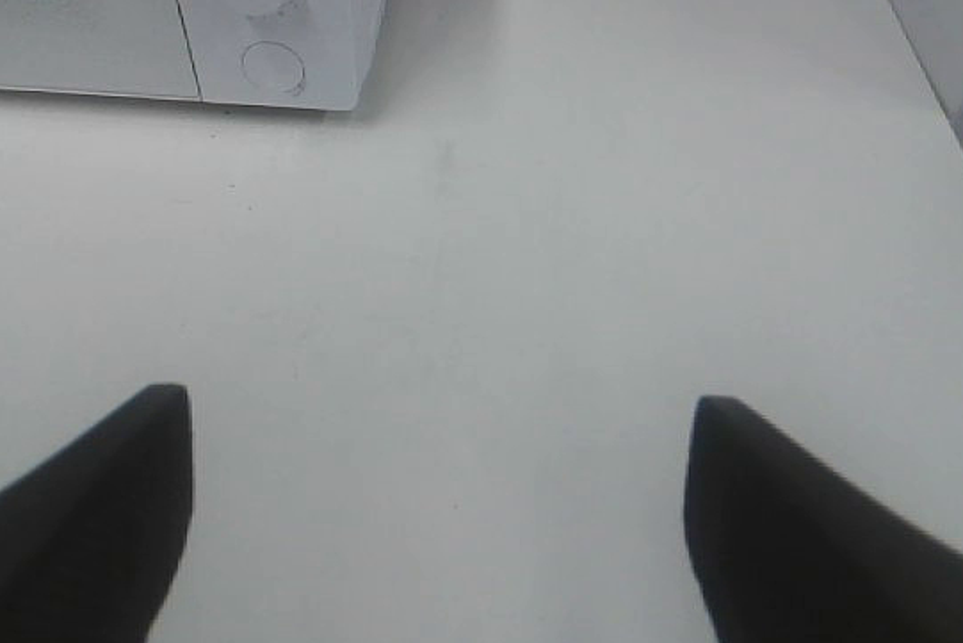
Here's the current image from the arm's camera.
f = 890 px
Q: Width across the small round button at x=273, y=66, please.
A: 1.3 in
